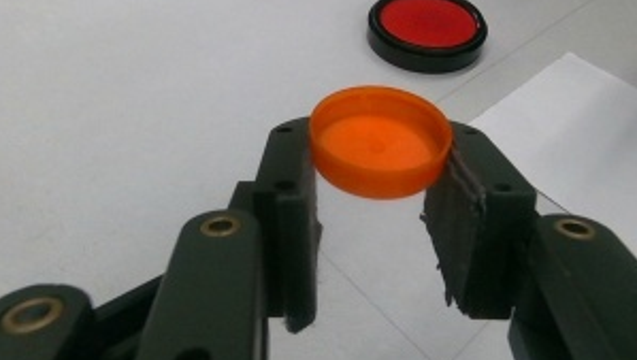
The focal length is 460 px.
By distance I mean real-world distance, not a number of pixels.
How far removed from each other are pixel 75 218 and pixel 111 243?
2.2 cm

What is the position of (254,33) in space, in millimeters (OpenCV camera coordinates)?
(-37, -86, 280)

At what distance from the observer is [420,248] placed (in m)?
0.18

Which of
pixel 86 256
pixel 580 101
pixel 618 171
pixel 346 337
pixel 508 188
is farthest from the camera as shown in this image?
pixel 580 101

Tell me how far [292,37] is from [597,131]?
0.17 metres

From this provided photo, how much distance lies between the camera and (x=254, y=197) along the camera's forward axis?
0.08 meters

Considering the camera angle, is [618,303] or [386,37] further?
[386,37]

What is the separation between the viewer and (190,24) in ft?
0.93

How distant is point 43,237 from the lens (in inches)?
7.37

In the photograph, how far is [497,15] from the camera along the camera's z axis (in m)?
0.30

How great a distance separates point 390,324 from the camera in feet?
0.54

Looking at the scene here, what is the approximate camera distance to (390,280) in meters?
0.18

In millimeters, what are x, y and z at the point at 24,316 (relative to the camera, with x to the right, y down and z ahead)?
(-35, 16, 55)

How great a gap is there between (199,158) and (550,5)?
0.827 ft

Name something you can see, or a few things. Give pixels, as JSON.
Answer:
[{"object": "orange cap", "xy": [380, 143]}]

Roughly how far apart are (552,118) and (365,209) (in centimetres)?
11.7

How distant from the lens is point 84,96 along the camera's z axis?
24.1cm

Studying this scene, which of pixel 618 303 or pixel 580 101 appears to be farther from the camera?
pixel 580 101
